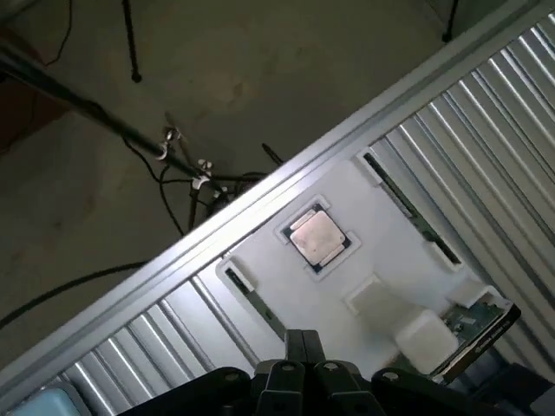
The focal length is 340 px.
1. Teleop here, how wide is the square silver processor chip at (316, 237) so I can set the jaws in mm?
42
